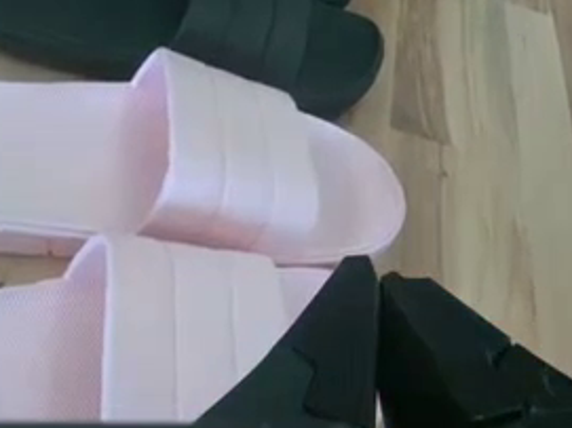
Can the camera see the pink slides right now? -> yes
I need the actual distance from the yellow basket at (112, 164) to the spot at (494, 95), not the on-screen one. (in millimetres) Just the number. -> not in this picture
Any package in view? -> no
